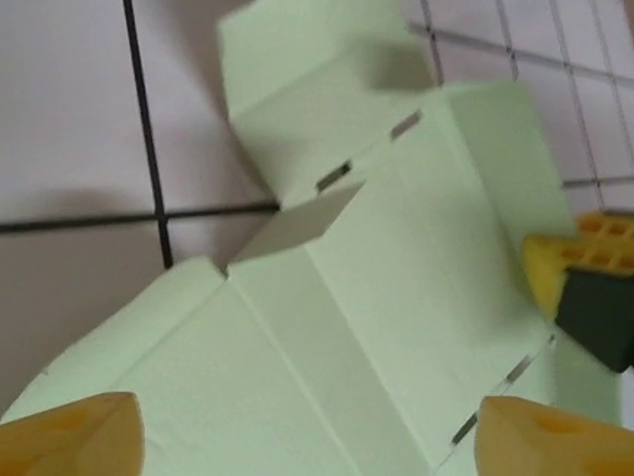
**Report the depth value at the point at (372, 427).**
around 25.4 cm

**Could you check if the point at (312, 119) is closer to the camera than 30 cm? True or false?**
true

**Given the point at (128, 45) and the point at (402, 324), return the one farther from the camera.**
the point at (402, 324)

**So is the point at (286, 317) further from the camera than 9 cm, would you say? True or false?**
true

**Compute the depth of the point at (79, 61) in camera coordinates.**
around 19.1 cm

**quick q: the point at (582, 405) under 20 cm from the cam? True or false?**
false

